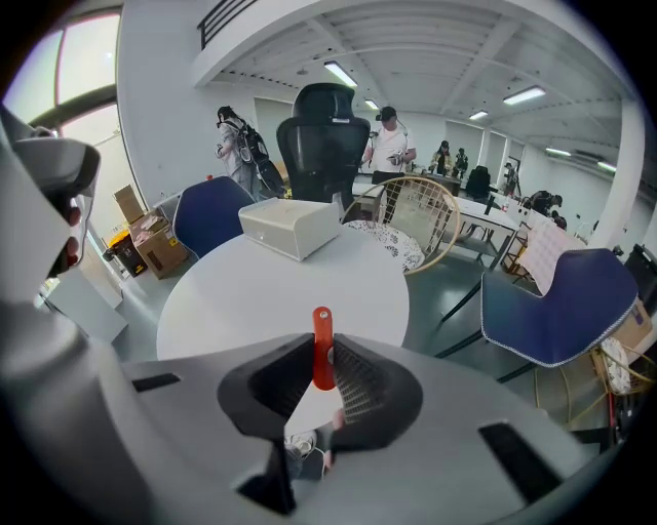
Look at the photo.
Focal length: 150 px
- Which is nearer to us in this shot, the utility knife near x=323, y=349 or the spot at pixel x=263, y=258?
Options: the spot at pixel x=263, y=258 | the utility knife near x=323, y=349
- the utility knife near x=323, y=349
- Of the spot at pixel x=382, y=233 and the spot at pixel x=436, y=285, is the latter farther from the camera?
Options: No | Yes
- Yes
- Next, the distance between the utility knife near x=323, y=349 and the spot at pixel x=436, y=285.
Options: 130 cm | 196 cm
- 130 cm
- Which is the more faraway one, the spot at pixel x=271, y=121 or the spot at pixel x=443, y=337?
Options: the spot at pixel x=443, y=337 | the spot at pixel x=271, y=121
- the spot at pixel x=271, y=121
